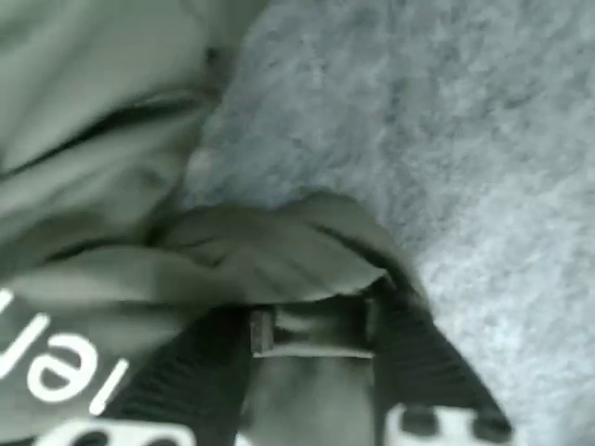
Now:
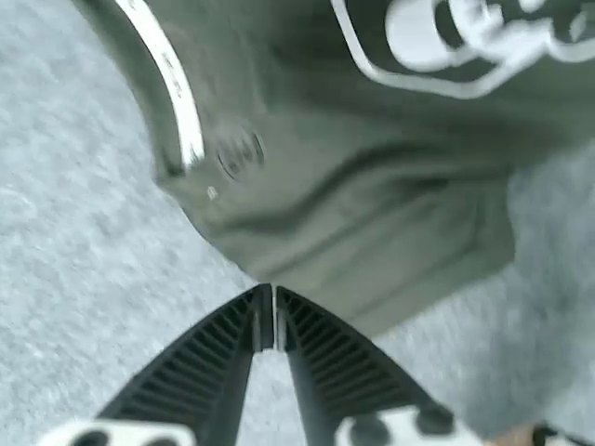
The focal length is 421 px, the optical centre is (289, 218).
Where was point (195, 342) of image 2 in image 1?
on the gripper
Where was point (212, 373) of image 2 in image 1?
on the gripper
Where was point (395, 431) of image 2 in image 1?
on the gripper
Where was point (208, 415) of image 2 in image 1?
on the gripper
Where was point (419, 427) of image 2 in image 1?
on the gripper
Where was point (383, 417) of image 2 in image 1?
on the gripper
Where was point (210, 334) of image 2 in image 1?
on the gripper
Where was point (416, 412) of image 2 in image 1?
on the gripper
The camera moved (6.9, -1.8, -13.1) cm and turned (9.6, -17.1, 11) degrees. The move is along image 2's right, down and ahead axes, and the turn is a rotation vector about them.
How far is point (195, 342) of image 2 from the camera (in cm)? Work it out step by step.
Same point in image 1: it moves with the camera, so can't triangulate
Depth ~ 10.4 cm
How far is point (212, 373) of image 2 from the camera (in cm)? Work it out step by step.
Same point in image 1: it moves with the camera, so can't triangulate
Depth ~ 9.3 cm
